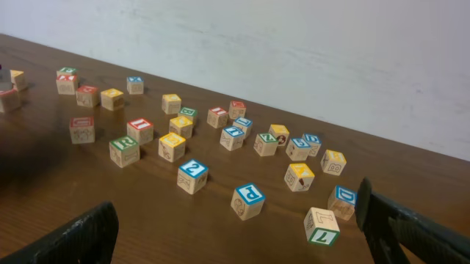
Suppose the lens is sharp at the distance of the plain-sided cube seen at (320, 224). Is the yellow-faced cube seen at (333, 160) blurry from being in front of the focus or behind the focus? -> Behind the focus.
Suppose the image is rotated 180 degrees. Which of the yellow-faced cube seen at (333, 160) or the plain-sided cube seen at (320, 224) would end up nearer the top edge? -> The plain-sided cube.
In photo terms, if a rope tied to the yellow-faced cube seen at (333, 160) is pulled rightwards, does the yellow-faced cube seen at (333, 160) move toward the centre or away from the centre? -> Away from the centre.
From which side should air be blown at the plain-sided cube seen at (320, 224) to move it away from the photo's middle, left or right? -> Left.
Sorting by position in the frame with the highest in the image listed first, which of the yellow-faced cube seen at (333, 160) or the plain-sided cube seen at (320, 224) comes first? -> The yellow-faced cube.
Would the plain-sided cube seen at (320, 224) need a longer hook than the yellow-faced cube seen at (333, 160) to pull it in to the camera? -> No.
